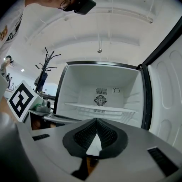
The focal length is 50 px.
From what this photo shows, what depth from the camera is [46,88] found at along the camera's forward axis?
181.74 inches

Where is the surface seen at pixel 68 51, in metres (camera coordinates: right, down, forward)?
(-1.459, -2.441, 2.857)

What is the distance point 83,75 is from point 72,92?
13.4 cm

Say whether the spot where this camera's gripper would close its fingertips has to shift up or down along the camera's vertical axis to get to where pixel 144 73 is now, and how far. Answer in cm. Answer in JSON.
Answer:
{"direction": "up", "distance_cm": 13.0}

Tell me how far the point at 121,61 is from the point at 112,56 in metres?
0.711

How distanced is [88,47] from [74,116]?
10.892 feet

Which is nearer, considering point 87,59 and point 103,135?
point 103,135

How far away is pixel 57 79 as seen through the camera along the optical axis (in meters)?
4.145

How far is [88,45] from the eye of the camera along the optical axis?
240.0 centimetres

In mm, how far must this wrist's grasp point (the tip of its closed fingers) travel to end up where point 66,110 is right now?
240

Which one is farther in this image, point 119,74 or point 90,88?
point 90,88

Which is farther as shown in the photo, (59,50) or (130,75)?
(59,50)

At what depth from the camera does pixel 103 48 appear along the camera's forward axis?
2442 mm

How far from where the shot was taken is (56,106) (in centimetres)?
24.0

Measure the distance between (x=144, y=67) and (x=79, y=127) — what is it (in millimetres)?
303

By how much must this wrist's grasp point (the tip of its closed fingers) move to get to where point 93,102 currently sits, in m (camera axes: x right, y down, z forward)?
(0.011, 0.037, 0.318)

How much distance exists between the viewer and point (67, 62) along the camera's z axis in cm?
29.2

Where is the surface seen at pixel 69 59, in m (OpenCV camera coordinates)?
(-1.576, -2.264, 3.459)

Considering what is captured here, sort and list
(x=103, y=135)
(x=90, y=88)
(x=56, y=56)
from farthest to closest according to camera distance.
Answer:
(x=56, y=56) > (x=90, y=88) > (x=103, y=135)

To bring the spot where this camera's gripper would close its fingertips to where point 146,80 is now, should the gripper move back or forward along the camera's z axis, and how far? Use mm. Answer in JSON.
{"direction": "forward", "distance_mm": 48}

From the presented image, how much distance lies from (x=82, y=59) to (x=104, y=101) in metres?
3.785

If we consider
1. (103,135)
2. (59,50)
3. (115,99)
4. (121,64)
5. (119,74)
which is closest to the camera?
(103,135)

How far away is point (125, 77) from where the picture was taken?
0.283 meters

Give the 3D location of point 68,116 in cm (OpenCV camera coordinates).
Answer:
(-14.0, 15.4, 30.4)

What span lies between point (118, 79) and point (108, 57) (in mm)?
3422

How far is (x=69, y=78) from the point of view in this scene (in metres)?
0.297

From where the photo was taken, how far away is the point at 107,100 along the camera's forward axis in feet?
1.330
